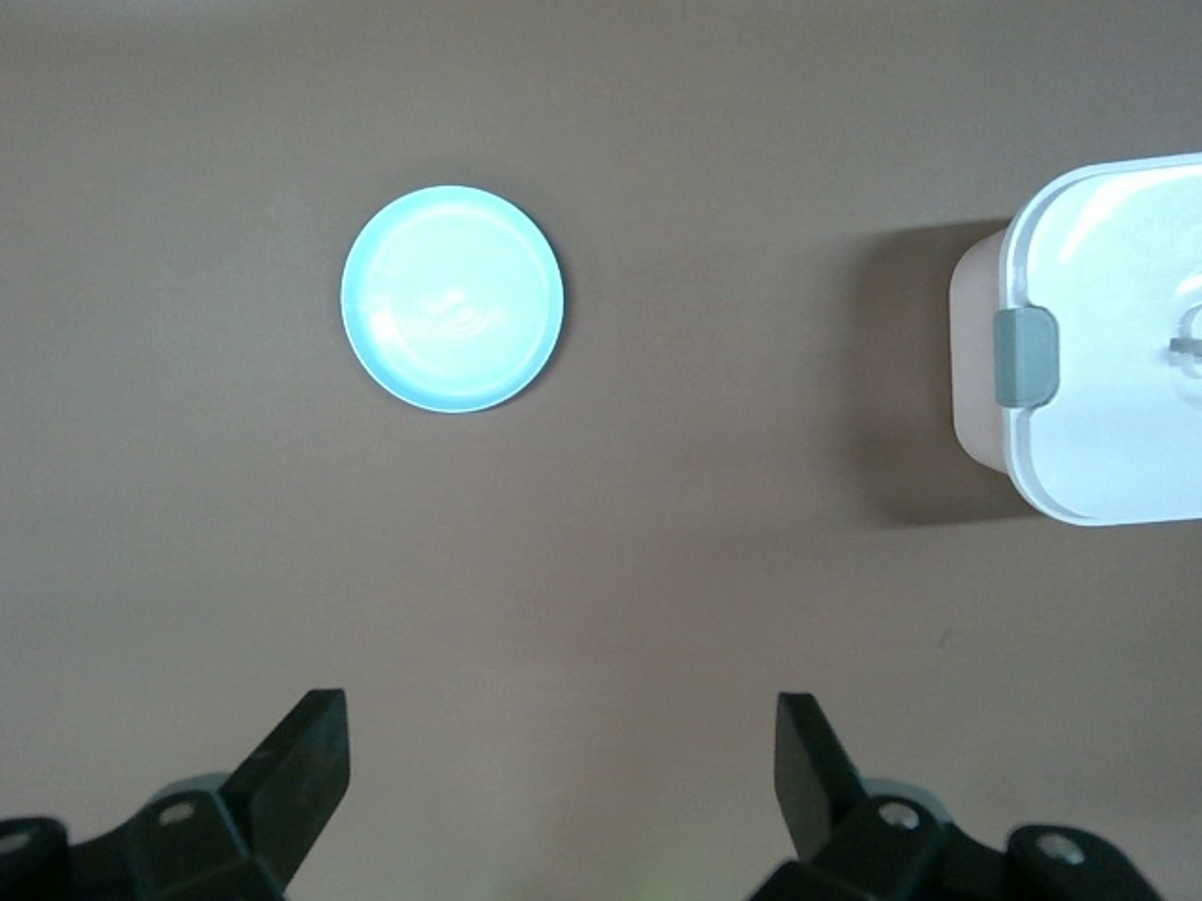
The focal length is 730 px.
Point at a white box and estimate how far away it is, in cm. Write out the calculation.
Pixel: (1110, 402)
Edge pixels: (1075, 169), (1075, 524)
Size in the image = 524 - 169 = 355 px
Actual size: about 23.4 cm
Depth = focal length * actual size / size in the image = 730 * 23.4 / 355 = 48.1 cm
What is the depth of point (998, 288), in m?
0.486
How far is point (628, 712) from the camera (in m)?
0.673
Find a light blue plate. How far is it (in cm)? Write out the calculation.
Pixel: (453, 299)
Edge pixels: (452, 186), (452, 412)
Size in the image = 412 - 186 = 226 px
Actual size: about 18.6 cm
Depth = focal length * actual size / size in the image = 730 * 18.6 / 226 = 60.1 cm
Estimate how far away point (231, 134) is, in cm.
60.4
